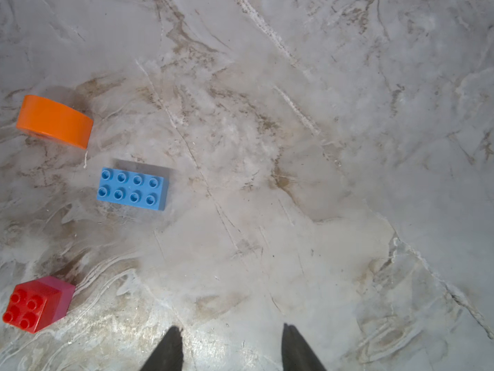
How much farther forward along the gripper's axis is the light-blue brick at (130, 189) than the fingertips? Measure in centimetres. 15.4 centimetres
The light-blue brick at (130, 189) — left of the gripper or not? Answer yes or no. yes
